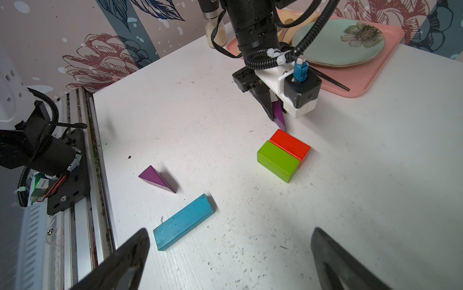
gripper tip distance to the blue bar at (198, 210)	0.16 m
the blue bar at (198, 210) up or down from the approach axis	down
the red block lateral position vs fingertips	right 0.08 m
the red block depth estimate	0.27 m
